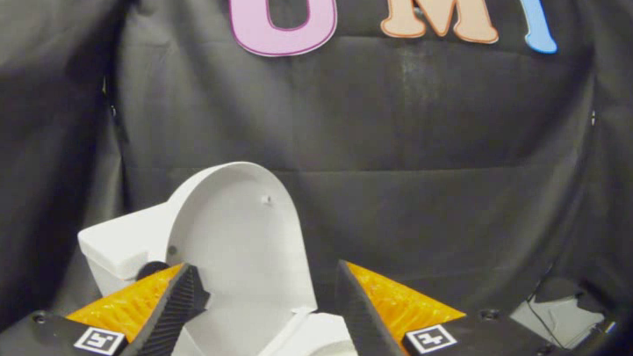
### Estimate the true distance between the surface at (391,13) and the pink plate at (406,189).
I'd need a view that shows the pink plate, and this one doesn't.

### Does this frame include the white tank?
Yes

